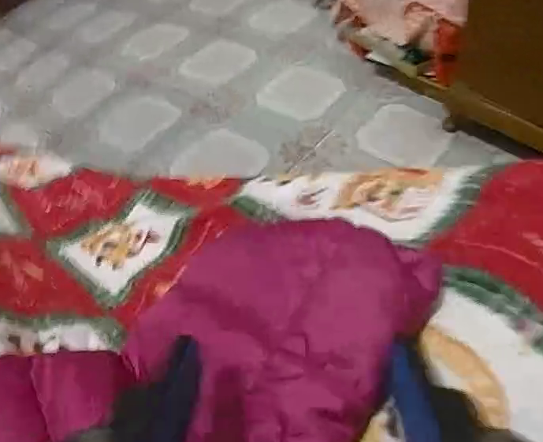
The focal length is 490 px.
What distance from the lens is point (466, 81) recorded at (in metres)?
0.887

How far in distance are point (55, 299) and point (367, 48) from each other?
1081 millimetres

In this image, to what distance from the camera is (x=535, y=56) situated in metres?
0.730

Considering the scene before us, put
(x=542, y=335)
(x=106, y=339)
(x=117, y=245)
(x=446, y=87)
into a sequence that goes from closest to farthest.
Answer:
(x=542, y=335) → (x=106, y=339) → (x=117, y=245) → (x=446, y=87)

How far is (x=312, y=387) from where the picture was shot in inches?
4.94

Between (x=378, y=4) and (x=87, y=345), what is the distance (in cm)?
111.4

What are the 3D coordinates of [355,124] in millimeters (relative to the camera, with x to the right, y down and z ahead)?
(191, -223, 1089)

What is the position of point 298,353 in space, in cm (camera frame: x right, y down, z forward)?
(0.7, 3.7, 13.2)

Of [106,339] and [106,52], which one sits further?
[106,52]

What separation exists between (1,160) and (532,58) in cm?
82.3

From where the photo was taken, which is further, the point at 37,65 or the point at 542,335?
the point at 37,65

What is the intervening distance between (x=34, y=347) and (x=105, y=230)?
12.0 cm

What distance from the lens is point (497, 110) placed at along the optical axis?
877 millimetres

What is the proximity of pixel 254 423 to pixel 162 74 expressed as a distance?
133.6 cm

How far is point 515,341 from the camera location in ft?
0.406

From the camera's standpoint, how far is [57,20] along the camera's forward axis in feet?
5.766

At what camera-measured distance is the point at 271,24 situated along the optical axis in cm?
143.7

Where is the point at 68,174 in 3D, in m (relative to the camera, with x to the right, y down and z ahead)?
(-0.165, -0.038, 0.368)

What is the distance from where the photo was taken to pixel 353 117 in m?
1.103

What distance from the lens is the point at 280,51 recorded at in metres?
1.323

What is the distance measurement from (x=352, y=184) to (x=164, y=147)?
0.963 m

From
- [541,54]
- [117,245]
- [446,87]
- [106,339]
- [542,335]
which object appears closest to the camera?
[542,335]

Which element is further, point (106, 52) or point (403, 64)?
point (106, 52)
